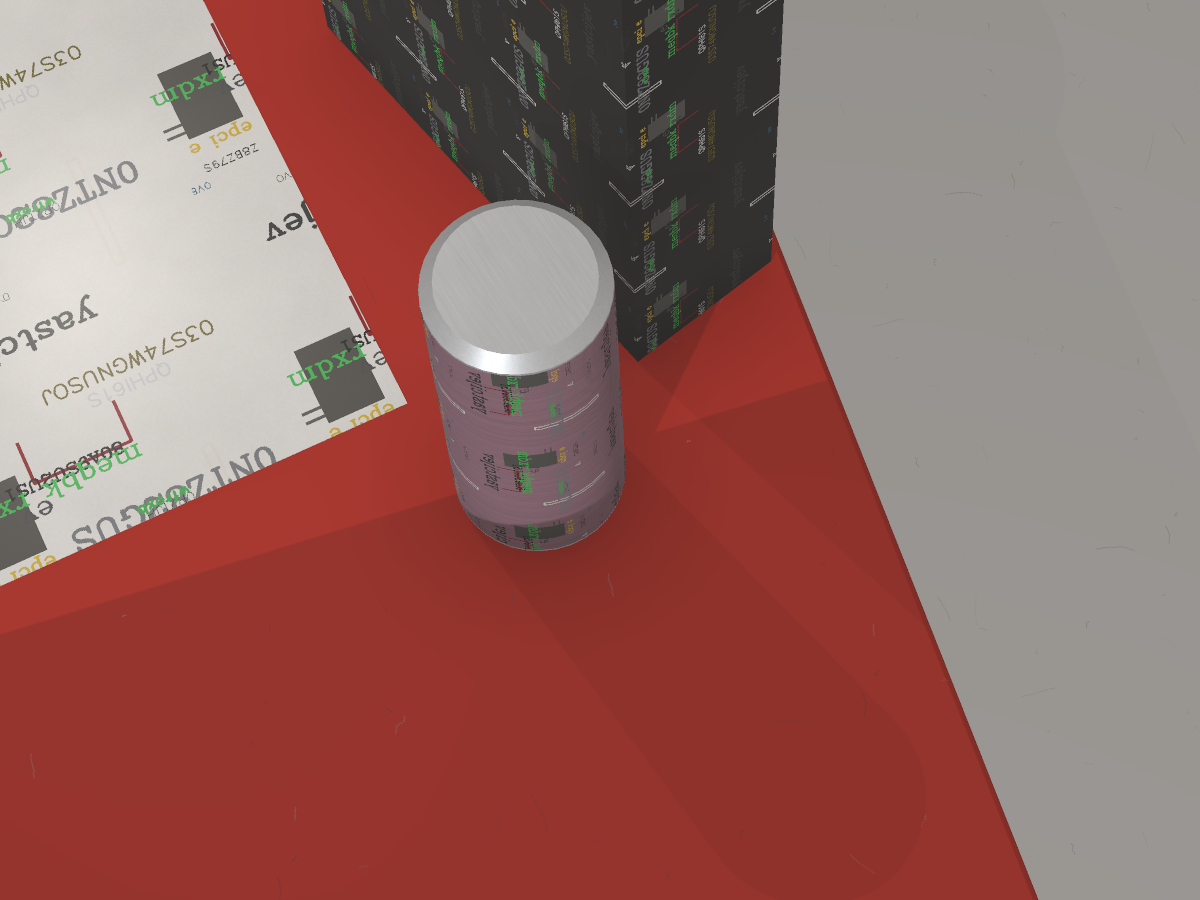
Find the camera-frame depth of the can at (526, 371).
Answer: 76.8 centimeters.
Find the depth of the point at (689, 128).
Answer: 80.6 centimeters.
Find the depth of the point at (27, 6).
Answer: 97.3 centimeters.
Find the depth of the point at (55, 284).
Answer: 93.0 centimeters.
